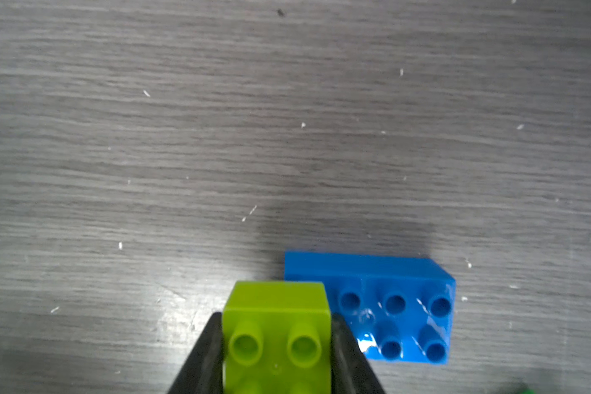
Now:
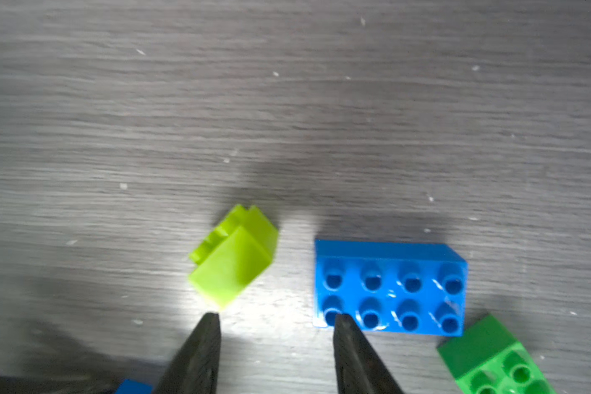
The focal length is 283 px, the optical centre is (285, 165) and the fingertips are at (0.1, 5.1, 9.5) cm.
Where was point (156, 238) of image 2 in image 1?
[157, 306]
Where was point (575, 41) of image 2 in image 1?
out of view
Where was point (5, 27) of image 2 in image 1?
out of view
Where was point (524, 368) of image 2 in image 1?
out of view
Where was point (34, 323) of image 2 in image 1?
out of view
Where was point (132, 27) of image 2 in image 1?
[136, 64]
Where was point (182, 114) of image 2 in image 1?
[193, 165]
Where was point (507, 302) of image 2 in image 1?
[547, 376]
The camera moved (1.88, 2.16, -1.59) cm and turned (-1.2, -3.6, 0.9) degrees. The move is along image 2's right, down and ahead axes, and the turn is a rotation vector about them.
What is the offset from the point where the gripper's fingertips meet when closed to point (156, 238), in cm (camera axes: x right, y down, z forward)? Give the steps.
In image 1: (157, 306)
Lens distortion: small
With the camera's turn undone = (157, 306) rotated by (1.2, 3.6, -0.9) degrees = (181, 297)
Disparity in y = 297 - 238 = 59 px
Pixels from centre = 297 - 165 = 132 px
Depth = (focal length * move down - pixels from centre * move ahead) / disparity = (283 * 2.16 - 132 * (-1.59)) / 59 = (611.28 - (-209.88)) / 59 = 821.16 / 59 = 13.9 cm
Right of the camera ≈ -6.3 cm
Down from the camera ≈ 3.4 cm
From the fingertips = (right, down, depth) - fingertips = (-6.3, 3.4, 13.9) - (0.1, 5.1, 9.5) = (-6.4, -1.7, 4.4) cm
Would closing now pinch that exact spot? no
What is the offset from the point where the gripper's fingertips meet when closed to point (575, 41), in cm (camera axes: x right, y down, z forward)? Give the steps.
In image 1: out of view, so can't triangulate
Depth ≈ 12.1 cm
Right of the camera ≈ 12.5 cm
Down from the camera ≈ -5.0 cm
From the fingertips = (right, down, depth) - fingertips = (12.5, -5.0, 12.1) - (0.1, 5.1, 9.5) = (12.4, -10.1, 2.6) cm
Would closing now pinch that exact spot? no
